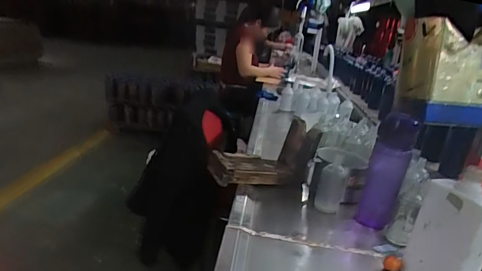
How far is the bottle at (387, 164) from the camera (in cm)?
79.2
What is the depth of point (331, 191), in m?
0.819
